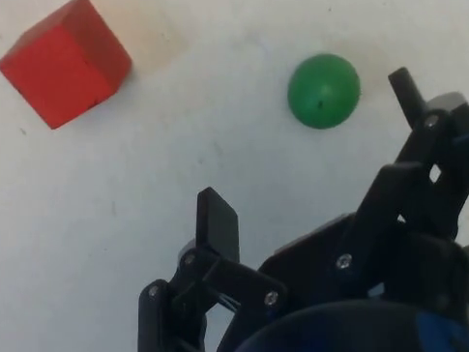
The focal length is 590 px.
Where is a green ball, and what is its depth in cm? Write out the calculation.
Position in the image: (322, 91)
Edge pixels: (323, 53), (323, 129)
Size in the image = 129 - 53 = 76 px
Real size ≈ 4.4 cm
Depth = focal length × real size / size in the image = 590 × 4.4 / 76 = 34.2 cm
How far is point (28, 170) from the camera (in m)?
0.44
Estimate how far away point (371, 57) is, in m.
0.37
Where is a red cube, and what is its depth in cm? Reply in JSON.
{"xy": [65, 62], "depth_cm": 32.8}
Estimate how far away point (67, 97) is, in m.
0.34
